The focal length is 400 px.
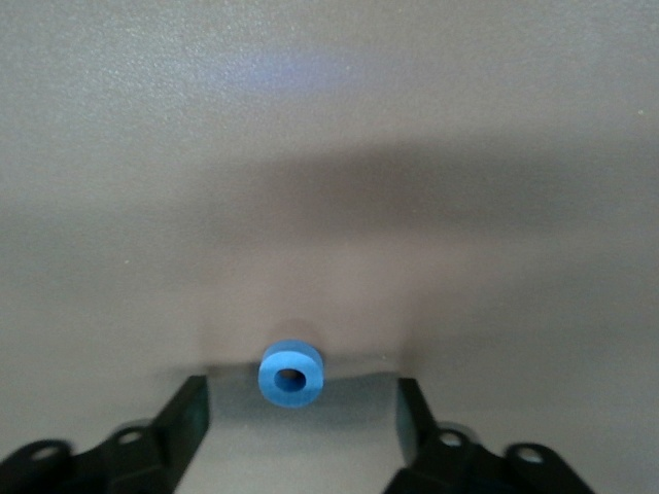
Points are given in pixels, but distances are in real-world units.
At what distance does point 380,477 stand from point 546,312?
0.323ft

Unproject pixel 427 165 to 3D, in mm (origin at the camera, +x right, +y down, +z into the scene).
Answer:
(32, -28, 132)

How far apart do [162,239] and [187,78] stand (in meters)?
0.055

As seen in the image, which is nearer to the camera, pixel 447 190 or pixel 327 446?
pixel 447 190

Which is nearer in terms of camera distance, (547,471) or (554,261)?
(547,471)

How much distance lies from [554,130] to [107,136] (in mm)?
146

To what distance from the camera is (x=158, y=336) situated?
15.2 cm

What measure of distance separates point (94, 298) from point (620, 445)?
0.219m

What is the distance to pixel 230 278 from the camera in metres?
0.145

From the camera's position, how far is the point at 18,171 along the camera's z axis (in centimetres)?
13.4

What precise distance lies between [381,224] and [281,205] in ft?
0.115

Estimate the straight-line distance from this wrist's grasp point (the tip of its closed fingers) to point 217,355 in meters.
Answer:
0.039

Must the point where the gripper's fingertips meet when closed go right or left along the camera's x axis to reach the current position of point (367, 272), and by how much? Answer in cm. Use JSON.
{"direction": "right", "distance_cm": 2.3}

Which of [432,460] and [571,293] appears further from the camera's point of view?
[571,293]

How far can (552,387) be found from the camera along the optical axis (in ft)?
0.513

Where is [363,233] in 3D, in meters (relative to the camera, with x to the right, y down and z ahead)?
(0.011, -0.005, 0.139)

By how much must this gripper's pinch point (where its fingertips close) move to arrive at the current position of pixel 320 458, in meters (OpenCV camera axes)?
(0.006, 0.030, 0.005)

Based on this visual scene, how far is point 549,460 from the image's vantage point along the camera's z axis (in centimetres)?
9.9

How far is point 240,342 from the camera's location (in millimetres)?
153

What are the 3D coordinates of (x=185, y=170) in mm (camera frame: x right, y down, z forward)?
(-49, -26, 133)

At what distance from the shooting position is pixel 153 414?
16.3cm

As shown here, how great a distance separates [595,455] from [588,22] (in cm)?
16.6

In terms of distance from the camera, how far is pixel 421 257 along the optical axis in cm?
14.1

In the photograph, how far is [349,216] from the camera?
0.137 meters

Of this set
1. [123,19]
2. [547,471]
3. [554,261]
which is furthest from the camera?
[554,261]

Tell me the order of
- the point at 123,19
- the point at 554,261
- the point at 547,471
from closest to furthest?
1. the point at 547,471
2. the point at 123,19
3. the point at 554,261

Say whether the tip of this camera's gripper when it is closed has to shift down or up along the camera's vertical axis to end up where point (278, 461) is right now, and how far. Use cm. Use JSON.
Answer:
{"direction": "down", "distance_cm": 3.2}
